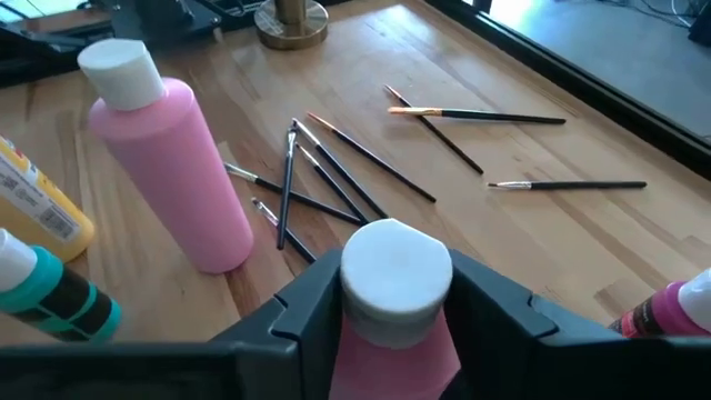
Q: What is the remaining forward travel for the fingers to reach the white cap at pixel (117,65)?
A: About 65 mm along the axis.
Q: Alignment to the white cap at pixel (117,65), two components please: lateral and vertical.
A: Just 114 mm to the left and 56 mm up.
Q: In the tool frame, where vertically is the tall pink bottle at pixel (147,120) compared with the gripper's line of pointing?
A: Should be 32 mm up.
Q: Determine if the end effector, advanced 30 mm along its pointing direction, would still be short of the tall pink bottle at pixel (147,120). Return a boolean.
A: true
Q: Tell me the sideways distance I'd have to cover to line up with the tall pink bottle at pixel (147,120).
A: Estimate: 110 mm to the left.
